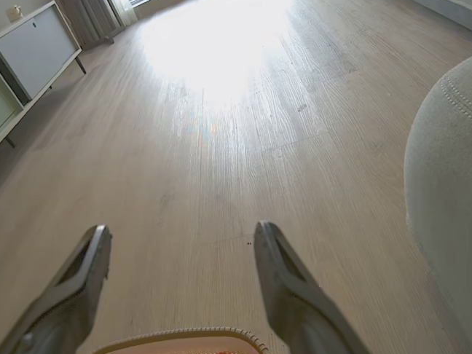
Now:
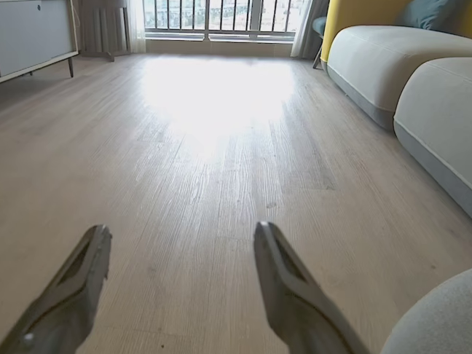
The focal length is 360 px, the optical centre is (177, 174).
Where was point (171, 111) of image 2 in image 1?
[185, 63]
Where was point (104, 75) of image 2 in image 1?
[111, 59]
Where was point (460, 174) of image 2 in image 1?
[467, 5]
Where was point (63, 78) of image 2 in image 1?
[78, 78]
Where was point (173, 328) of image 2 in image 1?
[252, 229]
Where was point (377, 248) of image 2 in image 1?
[407, 104]
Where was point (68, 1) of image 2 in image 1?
[54, 7]
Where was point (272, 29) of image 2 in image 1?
out of view
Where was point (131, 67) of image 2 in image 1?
[131, 40]
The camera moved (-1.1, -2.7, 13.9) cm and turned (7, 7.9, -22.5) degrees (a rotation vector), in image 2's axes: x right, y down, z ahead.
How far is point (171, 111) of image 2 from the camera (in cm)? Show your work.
Match in image 1: (185, 63)
Lens distortion: small
With the camera's turn undone = (185, 63) rotated by (-7, -7.9, 22.5) degrees = (169, 110)
Shift in x = 169 - 171 = -2 px, too small to triangulate
Depth by eye: about 176.5 cm
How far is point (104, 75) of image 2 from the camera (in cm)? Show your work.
Match in image 1: (111, 59)
Lens distortion: small
With the camera's turn undone = (111, 59) rotated by (-7, -7.9, 22.5) degrees = (104, 77)
Shift in y = 77 - 75 = 2 px, too small to triangulate
Depth by eye: about 245.5 cm
